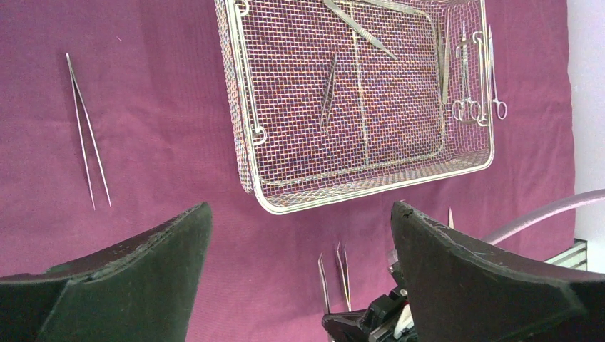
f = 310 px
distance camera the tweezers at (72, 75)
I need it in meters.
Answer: 0.25 metres
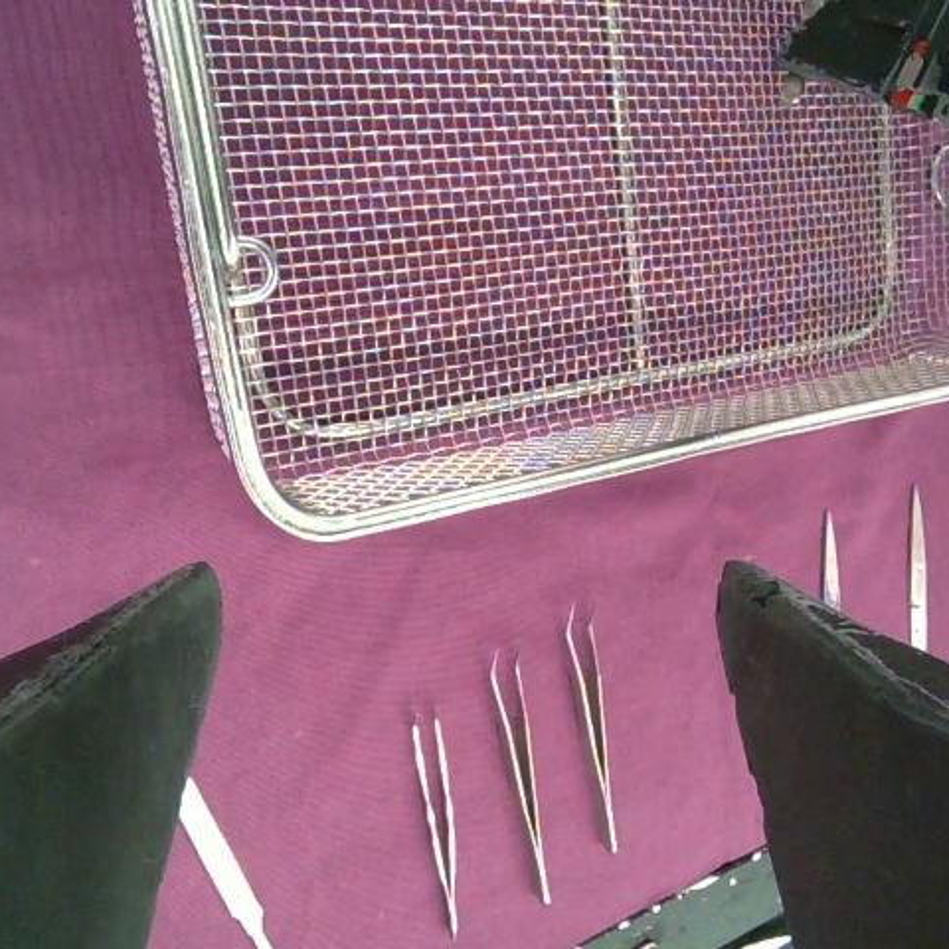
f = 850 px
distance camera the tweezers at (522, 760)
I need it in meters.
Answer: 0.35 metres
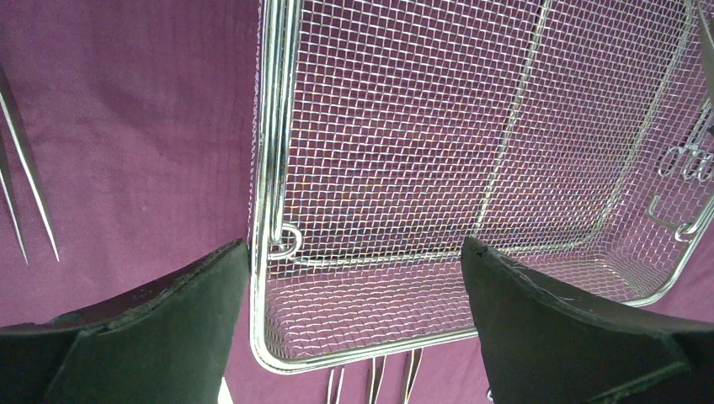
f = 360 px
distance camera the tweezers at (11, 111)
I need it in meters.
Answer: 0.15 metres
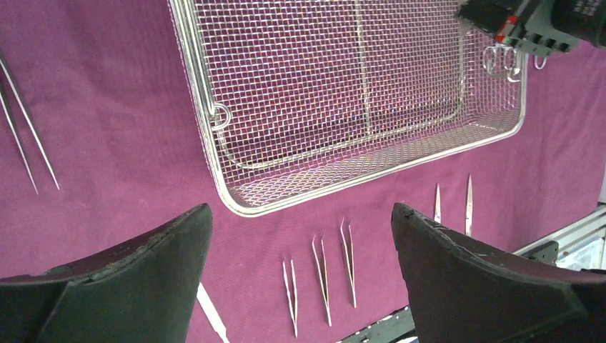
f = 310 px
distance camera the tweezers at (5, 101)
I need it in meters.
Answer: 0.20 metres
